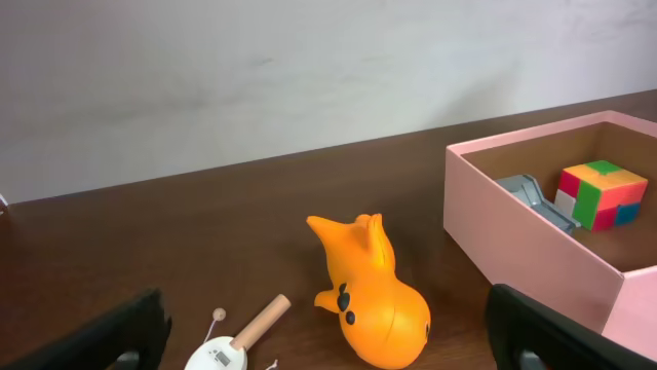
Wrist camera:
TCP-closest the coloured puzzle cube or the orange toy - The orange toy
